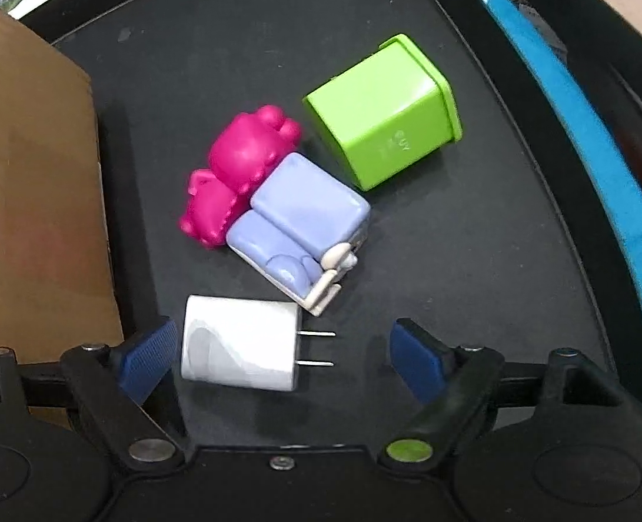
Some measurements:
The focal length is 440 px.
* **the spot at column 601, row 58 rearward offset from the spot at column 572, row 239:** 0.047 m.
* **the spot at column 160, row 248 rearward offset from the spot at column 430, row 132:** 0.035 m.
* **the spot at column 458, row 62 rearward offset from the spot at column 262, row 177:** 0.041 m.
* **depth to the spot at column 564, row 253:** 0.191 m.
